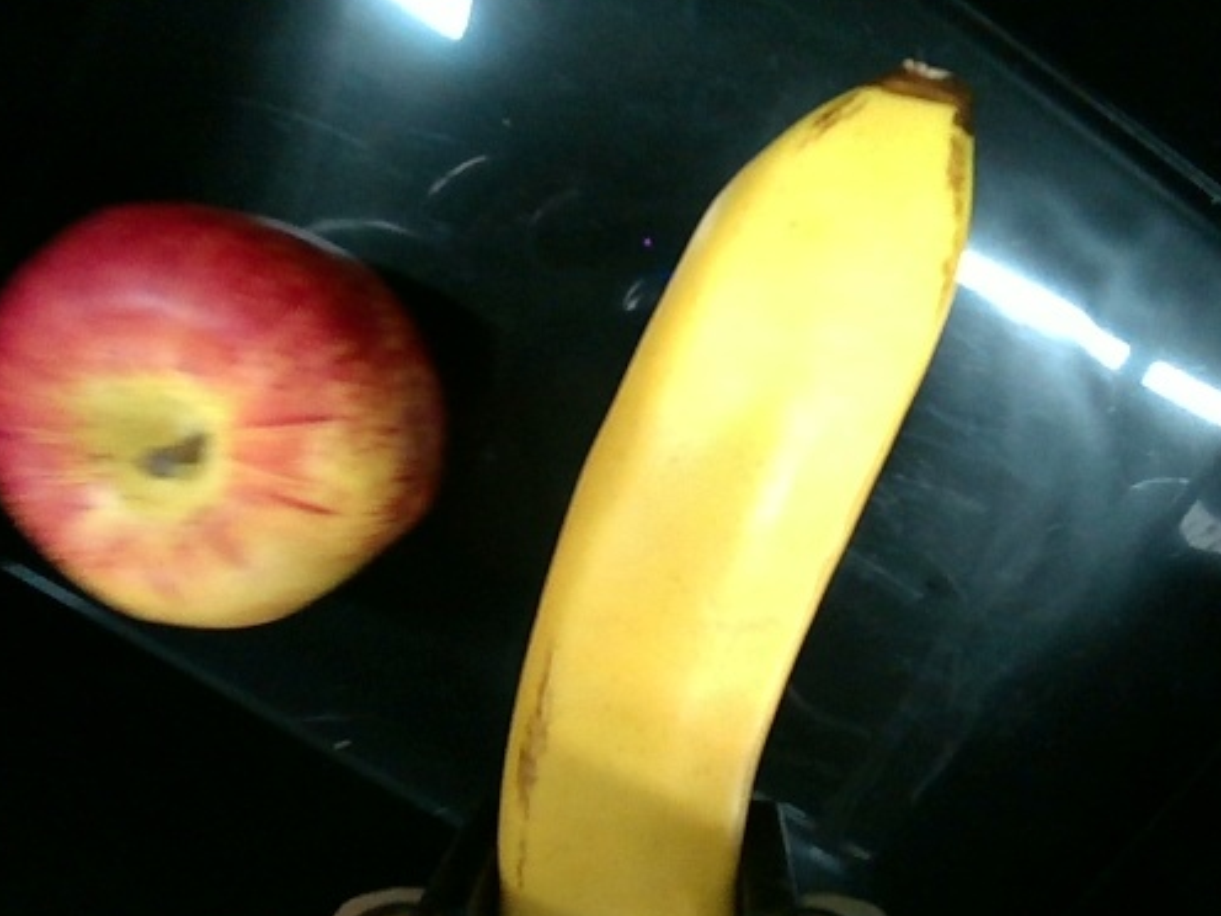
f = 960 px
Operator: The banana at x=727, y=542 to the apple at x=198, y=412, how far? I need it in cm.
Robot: Approx. 9 centimeters
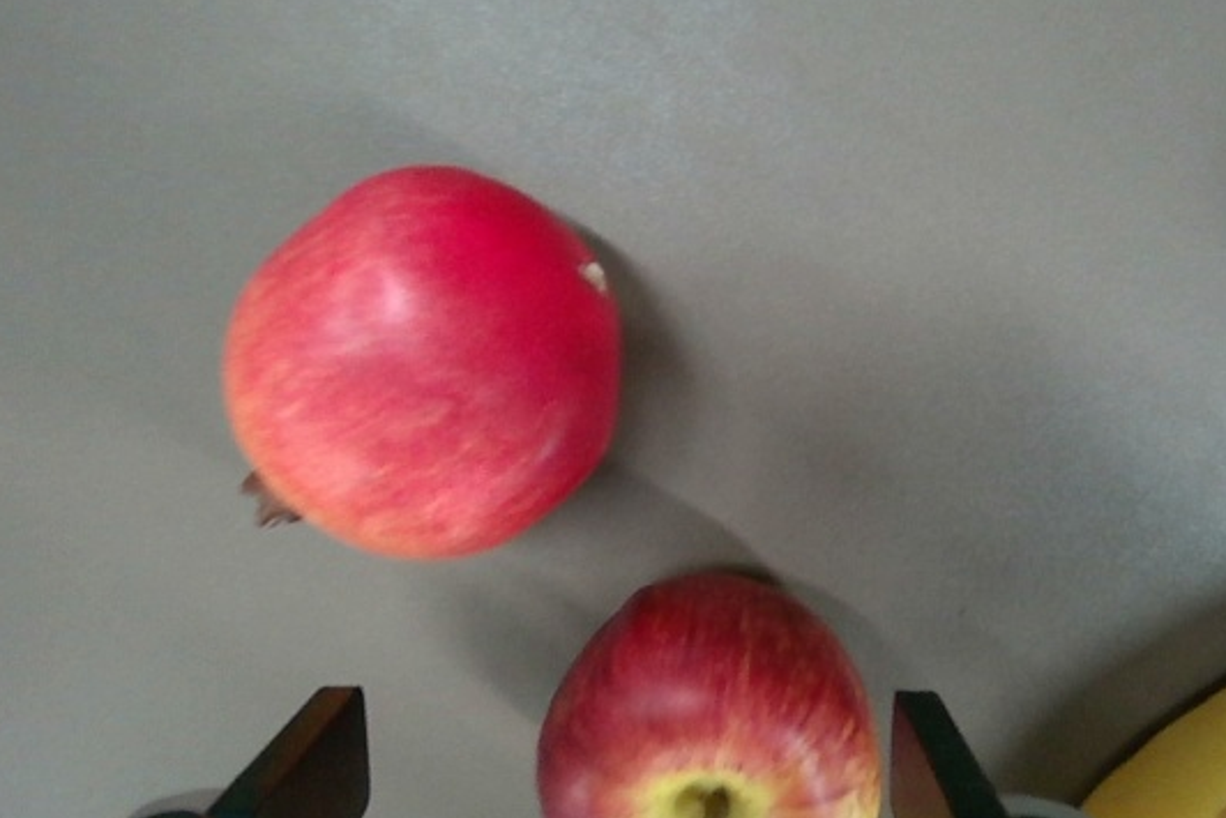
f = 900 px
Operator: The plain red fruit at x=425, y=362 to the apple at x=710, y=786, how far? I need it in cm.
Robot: Approx. 10 centimeters
